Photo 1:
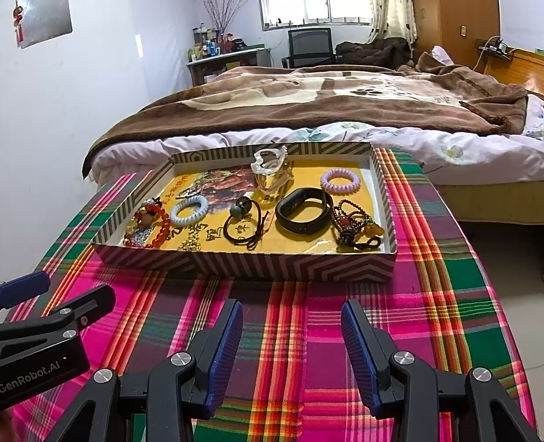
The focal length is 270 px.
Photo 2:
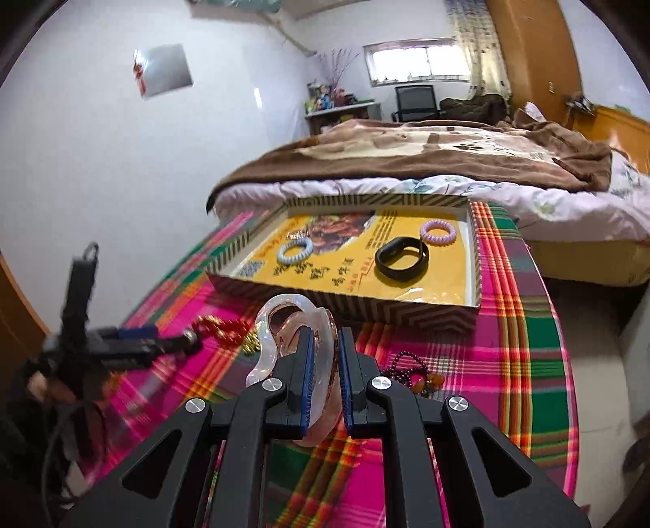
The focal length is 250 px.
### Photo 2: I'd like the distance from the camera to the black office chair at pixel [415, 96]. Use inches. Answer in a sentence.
The black office chair at pixel [415, 96] is at a depth of 78.9 inches.

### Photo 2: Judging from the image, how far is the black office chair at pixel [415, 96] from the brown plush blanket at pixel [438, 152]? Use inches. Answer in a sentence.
The estimated distance from the brown plush blanket at pixel [438, 152] to the black office chair at pixel [415, 96] is 75.4 inches.

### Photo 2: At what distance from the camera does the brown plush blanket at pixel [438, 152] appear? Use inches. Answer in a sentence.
Measured from the camera, the brown plush blanket at pixel [438, 152] is 31.4 inches away.

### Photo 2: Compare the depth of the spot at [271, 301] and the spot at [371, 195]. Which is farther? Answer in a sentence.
Given the spot at [271, 301] and the spot at [371, 195], the farther one from the lens is the spot at [371, 195].

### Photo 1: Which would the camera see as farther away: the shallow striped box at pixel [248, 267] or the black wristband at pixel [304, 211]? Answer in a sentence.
Of the shallow striped box at pixel [248, 267] and the black wristband at pixel [304, 211], the more remote from the camera is the black wristband.

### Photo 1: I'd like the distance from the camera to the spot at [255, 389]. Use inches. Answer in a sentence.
Judging by eye, the spot at [255, 389] is 6.2 inches from the camera.

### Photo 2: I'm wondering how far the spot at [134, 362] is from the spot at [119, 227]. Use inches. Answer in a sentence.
Measured in 3D, the distance from the spot at [119, 227] to the spot at [134, 362] is 51.3 inches.

